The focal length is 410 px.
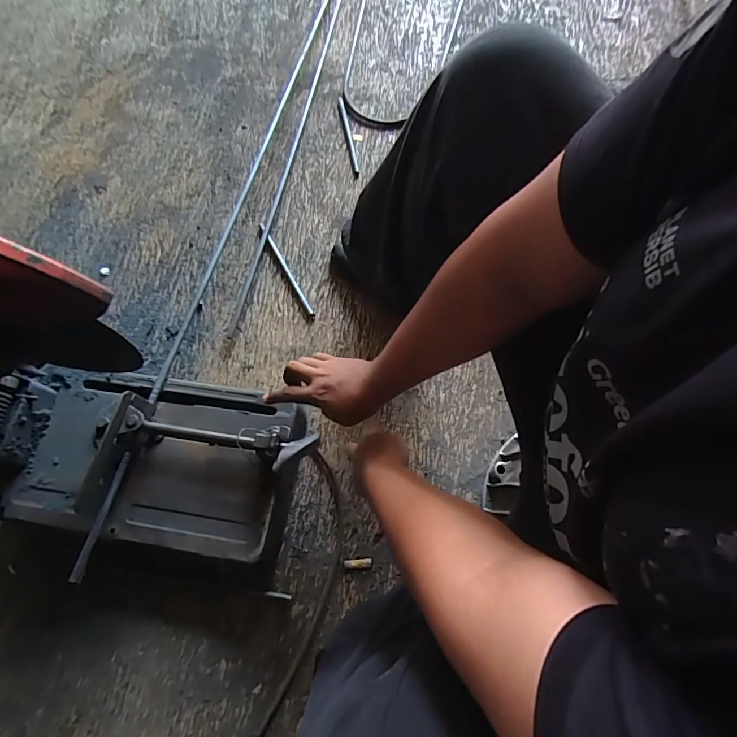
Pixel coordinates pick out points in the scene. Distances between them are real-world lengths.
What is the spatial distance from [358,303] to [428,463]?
33.3 centimetres

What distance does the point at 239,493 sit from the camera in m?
0.60

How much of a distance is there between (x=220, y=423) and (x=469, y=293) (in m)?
0.47

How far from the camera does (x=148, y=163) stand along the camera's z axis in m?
0.96

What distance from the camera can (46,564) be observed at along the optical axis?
592 millimetres

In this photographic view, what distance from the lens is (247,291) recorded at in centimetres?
82.1

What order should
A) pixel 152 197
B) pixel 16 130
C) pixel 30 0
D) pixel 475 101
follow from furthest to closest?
pixel 30 0 > pixel 16 130 > pixel 152 197 > pixel 475 101

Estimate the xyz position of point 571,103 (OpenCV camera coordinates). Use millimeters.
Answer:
(171, -224, 351)

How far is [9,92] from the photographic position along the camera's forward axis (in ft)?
3.52

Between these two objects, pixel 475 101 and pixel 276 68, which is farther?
pixel 276 68

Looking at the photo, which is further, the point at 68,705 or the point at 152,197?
the point at 152,197

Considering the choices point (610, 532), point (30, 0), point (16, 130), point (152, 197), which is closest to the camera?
point (610, 532)

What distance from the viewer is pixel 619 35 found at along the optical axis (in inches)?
43.05

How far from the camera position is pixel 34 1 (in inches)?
49.18

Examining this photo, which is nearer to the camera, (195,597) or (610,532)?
(610,532)

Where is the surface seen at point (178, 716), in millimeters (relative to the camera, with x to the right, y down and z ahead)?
(-258, 471, 553)

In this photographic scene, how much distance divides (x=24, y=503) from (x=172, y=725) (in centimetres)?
37.7

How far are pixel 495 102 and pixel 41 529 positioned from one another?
789 millimetres

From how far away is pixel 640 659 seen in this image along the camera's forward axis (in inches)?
5.77

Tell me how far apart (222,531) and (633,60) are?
1428mm

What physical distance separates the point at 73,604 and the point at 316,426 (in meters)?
0.43

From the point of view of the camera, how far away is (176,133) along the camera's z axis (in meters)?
1.00

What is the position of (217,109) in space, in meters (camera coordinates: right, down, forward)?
(-0.371, -0.635, 1.017)
